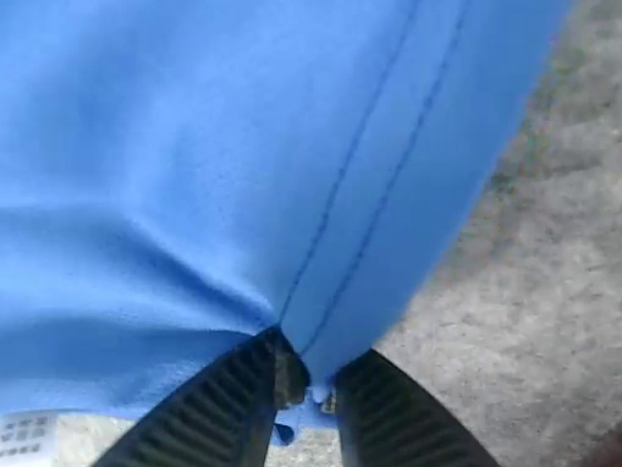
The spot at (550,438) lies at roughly 15.1cm from the camera.
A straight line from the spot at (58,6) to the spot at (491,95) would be 7.5cm long.
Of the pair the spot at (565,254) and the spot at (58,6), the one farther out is the spot at (565,254).
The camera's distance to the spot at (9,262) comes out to 12.6cm.
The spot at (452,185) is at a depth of 10.7cm.
